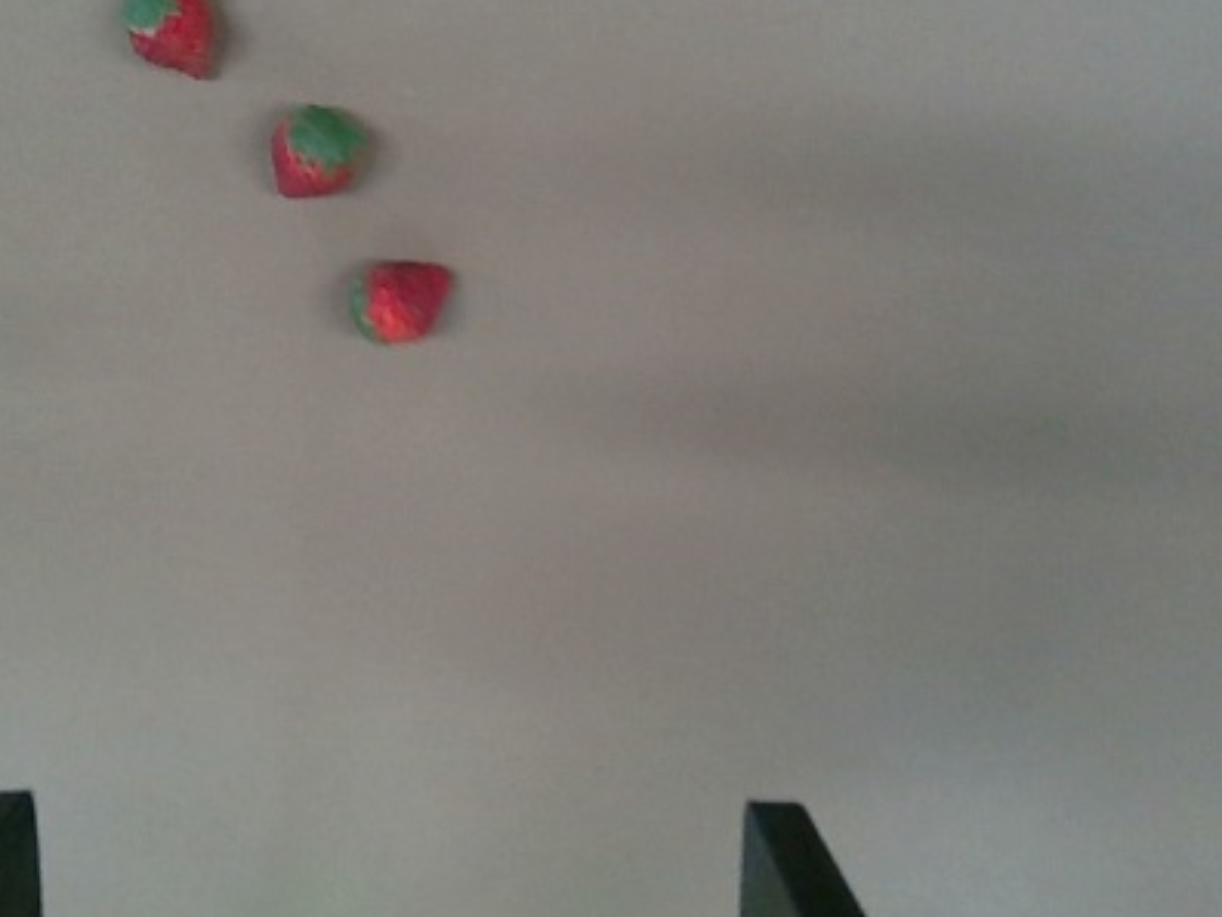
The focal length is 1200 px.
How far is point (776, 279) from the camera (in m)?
0.47
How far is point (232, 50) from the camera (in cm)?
43.3
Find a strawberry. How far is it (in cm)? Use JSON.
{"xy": [174, 26], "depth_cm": 40.4}
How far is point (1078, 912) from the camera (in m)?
0.61
